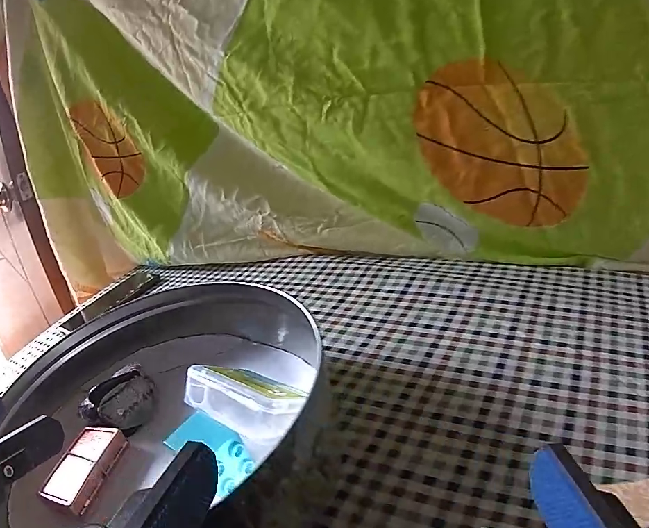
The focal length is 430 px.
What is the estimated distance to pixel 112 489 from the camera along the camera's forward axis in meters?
0.23

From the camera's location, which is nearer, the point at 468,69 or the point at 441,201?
the point at 468,69

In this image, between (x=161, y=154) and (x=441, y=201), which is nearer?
(x=441, y=201)

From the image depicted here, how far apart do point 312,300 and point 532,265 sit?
0.749ft

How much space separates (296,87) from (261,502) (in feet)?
1.20

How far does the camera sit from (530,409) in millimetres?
231

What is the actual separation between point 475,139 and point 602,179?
0.388ft

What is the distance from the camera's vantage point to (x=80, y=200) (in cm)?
65.2

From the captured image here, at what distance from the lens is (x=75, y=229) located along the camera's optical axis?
66.9cm

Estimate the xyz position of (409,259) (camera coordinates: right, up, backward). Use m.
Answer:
(0.093, 0.006, -0.467)

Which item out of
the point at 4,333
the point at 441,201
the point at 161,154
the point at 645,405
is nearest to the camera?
the point at 645,405

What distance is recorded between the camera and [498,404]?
24.3cm

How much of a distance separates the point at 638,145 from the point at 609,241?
99 mm

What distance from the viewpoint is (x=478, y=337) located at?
1.023 ft

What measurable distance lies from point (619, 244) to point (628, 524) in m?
0.35

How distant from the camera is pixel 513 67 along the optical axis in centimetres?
30.5

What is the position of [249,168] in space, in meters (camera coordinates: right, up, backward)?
(-0.089, 0.113, -0.491)

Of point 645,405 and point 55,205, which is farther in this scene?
point 55,205

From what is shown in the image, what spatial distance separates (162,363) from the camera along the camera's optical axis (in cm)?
35.5

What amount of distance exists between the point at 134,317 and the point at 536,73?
15.96 inches

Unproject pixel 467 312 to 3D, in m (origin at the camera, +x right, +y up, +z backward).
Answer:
(0.121, -0.040, -0.346)

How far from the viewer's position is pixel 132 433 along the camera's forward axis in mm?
279

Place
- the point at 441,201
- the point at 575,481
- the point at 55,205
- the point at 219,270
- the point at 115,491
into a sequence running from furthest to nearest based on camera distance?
the point at 55,205 > the point at 219,270 > the point at 441,201 > the point at 115,491 > the point at 575,481
